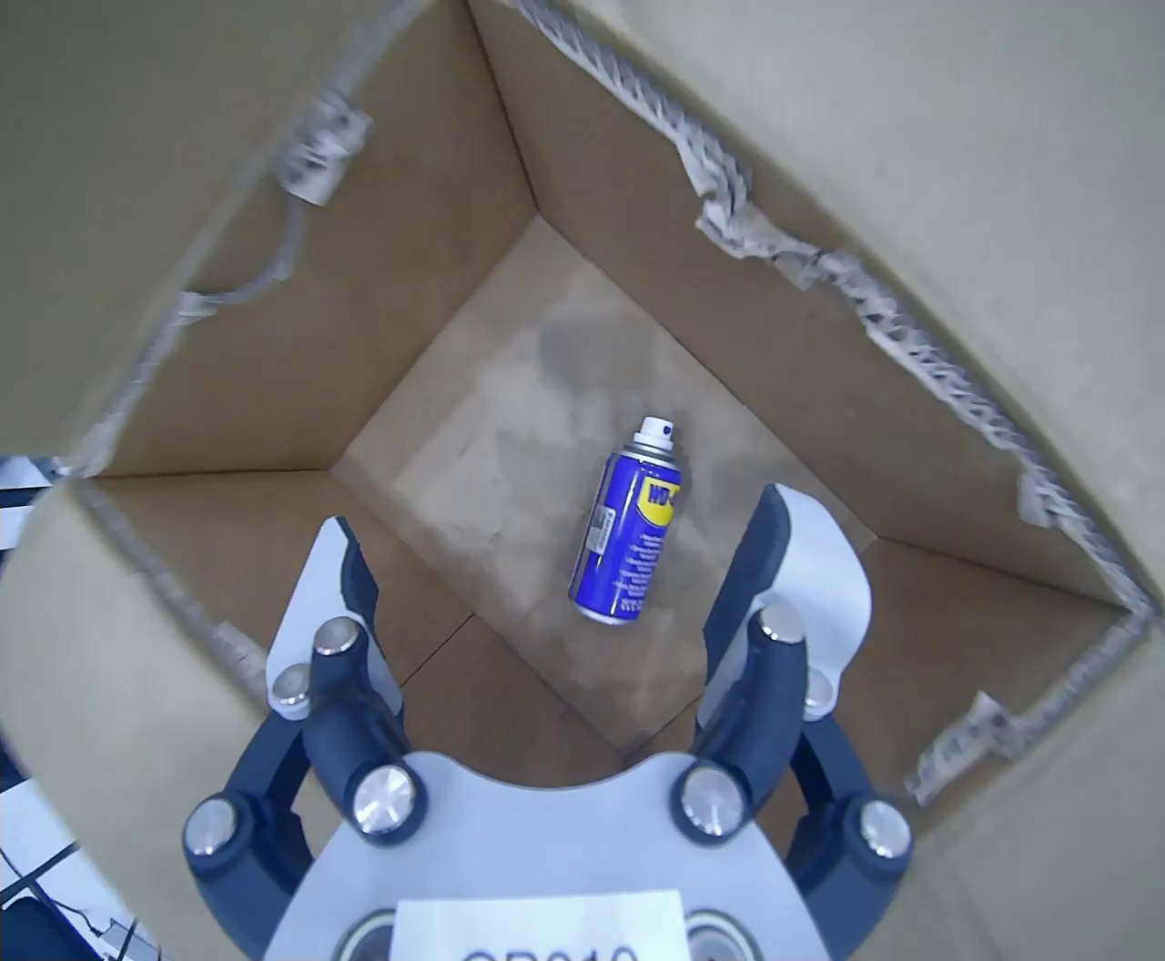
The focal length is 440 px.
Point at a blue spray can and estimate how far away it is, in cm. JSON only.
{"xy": [628, 526], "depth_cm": 23.5}
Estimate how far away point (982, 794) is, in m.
0.116
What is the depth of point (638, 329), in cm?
26.9
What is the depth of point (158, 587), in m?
0.160
